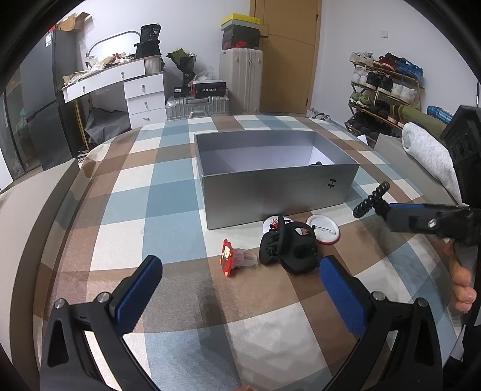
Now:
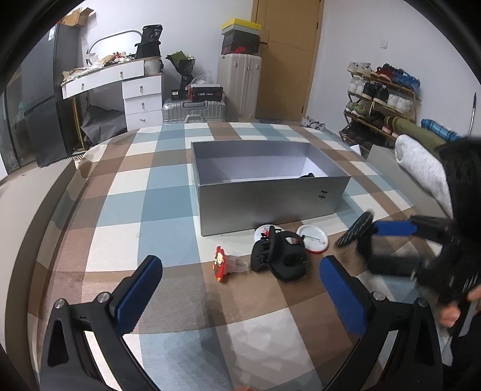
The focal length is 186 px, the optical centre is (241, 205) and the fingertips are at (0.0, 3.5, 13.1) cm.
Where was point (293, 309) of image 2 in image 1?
[304, 303]
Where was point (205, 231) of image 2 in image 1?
[211, 225]
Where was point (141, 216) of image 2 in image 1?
[146, 212]
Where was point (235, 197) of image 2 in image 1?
[241, 187]
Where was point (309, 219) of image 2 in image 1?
[318, 209]
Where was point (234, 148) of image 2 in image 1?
[239, 139]
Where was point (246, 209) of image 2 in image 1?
[253, 200]
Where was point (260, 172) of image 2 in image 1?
[266, 162]
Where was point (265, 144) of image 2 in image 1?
[269, 134]
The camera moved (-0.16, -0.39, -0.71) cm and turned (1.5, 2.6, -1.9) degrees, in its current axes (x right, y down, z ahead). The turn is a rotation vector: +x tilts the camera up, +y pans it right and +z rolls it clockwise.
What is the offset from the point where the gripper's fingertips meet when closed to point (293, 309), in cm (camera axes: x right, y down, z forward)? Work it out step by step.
Match in image 1: (304, 303)
Lens distortion: too large to triangulate
Depth ≈ 13.9 cm
Right of the camera ≈ 4.6 cm
Down from the camera ≈ 9.0 cm
From the fingertips = (right, down, depth) − fingertips = (4.6, 9.0, 13.9) − (0.0, 3.5, 13.1) = (4.6, 5.5, 0.8) cm
Between the fingers? no
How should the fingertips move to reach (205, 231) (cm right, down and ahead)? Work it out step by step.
Match in image 1: (211, 225)
Lens distortion: small
Corrected for the turn = (211, 225) rotated by (-1.5, -2.6, 1.9) degrees = (201, 229)
Shift in x = 201 − 205 = -4 px, too small to triangulate
Depth ≈ 18.7 cm
Right of the camera = (x − centre x) × depth ÷ focal length = (205 − 241) × 18.7 ÷ 186 = -3.6 cm
Down from the camera = (y − centre y) × depth ÷ focal length = (231 − 205) × 18.7 ÷ 186 = 2.6 cm
From the fingertips = (right, down, depth) − fingertips = (-3.6, 2.6, 18.7) − (0.0, 3.5, 13.1) = (-3.6, -0.9, 5.6) cm
Between the fingers? no
